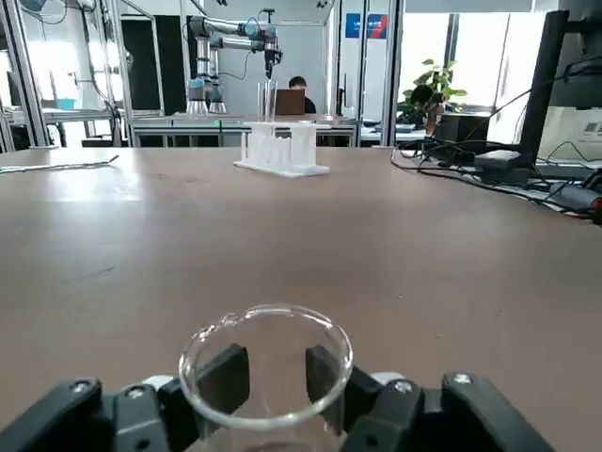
100 cm: is the point at column 67, row 223 farther than that from the camera? Return a boolean. false
what depth is the point at column 208, row 282 at 27.6 cm
How much distance separates the camera from the point at column 487, row 154? 75.5 cm
